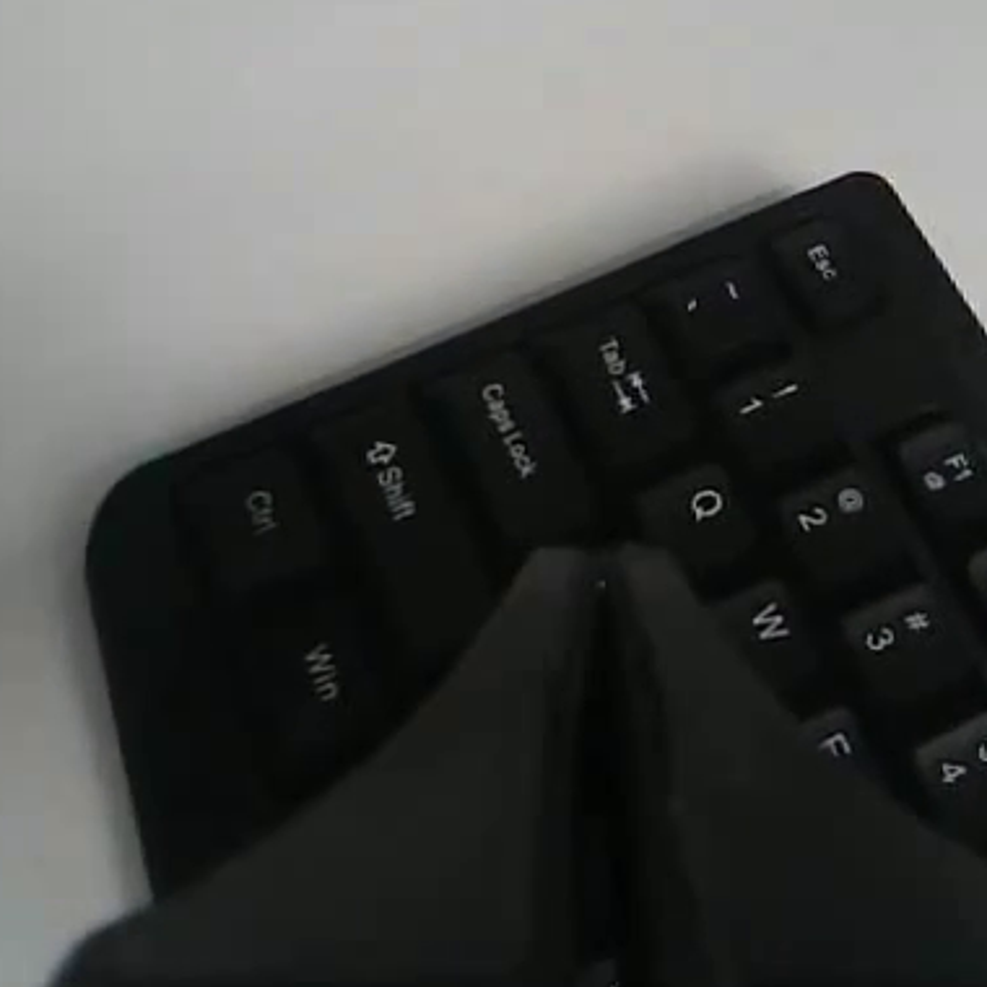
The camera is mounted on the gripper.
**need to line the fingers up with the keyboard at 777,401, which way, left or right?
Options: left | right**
right

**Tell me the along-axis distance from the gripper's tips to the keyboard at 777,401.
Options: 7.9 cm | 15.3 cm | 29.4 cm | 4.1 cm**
7.9 cm

